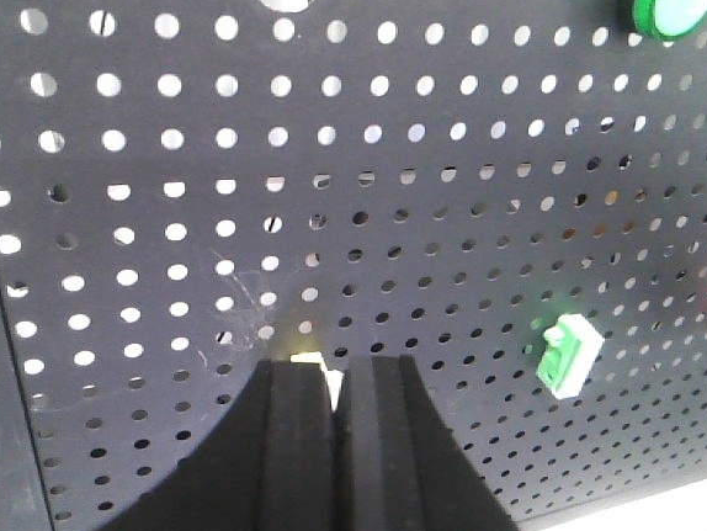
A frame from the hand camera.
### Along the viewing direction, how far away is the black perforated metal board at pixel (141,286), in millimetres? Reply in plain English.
The camera sees the black perforated metal board at pixel (141,286) at a depth of 208 millimetres.

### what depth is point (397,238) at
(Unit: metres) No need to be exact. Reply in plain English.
The range from the camera to point (397,238) is 0.24 metres.

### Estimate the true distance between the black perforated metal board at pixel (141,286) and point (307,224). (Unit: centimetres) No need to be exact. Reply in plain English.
The distance of the black perforated metal board at pixel (141,286) from point (307,224) is about 6 centimetres.

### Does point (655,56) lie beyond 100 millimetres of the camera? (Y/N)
Y

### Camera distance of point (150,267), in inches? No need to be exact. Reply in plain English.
The camera sees point (150,267) at a depth of 8 inches.

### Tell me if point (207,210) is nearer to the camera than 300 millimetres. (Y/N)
Y

